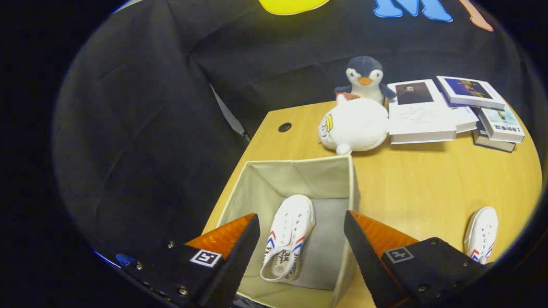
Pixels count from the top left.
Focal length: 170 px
1. Can you estimate how far the wooden tabletop @ (420, 184) is from the penguin plush @ (365, 79)? Tell me briefly.
Close to 329mm.
2. Which is further off, the white plush toy @ (354, 124) or the white shoe @ (288, 236)? Answer in a sentence.
That would be the white plush toy.
3. Which object lies further away from the lens, the wooden tabletop @ (420, 184) or the point at (305, 120)? Answer in a sentence.
That would be the point at (305, 120).
4. Which is farther away in this picture, the point at (258, 127) or the point at (314, 162)? Answer in a sentence.
The point at (258, 127) is the more distant one.
5. Check which of the penguin plush @ (365, 79) and the point at (194, 85) is farther from the camera. Tell me briefly.
The point at (194, 85), by depth.
